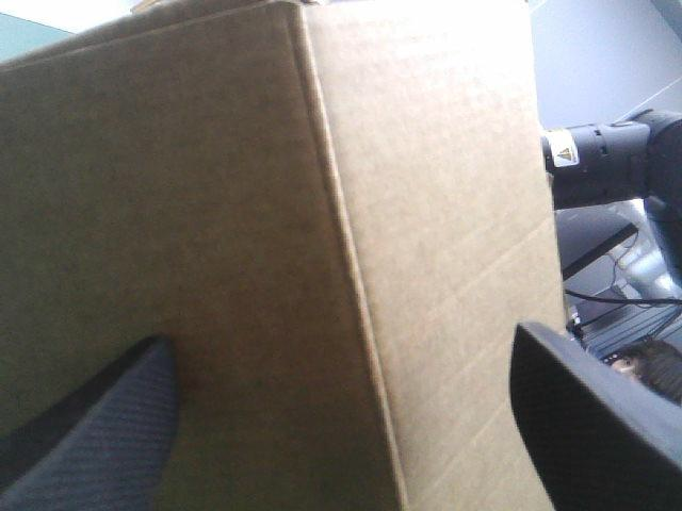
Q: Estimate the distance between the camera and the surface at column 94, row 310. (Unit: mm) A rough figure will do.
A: 123 mm
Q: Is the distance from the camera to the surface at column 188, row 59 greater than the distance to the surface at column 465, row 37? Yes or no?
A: no
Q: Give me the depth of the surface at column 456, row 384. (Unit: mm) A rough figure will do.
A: 140 mm
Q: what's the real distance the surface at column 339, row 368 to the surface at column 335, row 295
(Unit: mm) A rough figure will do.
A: 17 mm
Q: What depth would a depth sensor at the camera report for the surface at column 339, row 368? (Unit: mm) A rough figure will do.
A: 112 mm
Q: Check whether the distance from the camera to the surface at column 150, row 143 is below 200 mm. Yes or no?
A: yes
